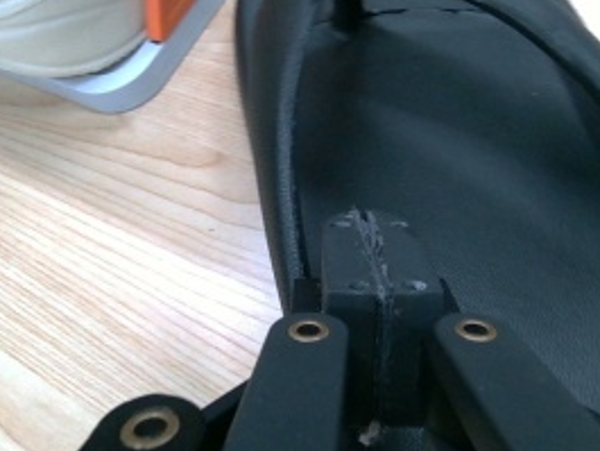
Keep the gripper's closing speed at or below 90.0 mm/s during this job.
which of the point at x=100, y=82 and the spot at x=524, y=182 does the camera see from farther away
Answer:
The point at x=100, y=82.
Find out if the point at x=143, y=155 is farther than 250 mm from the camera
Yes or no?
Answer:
No.
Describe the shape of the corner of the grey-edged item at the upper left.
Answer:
The corner is rounded.
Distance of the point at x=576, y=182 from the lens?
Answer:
Approximately 144 mm.
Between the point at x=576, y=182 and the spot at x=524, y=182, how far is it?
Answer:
Approximately 15 mm.
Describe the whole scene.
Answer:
A black gripper reaches in from the bottom of the view over a large black item with a smooth, leather-like surface. It rests on a light surface with a wood-grain pattern. At the upper left, part of a grey-rimmed item is visible with something whitish and rounded and something orange.
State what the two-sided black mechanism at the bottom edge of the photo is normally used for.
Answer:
Gripping and holding objects
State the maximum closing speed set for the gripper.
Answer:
90.0 mm/s
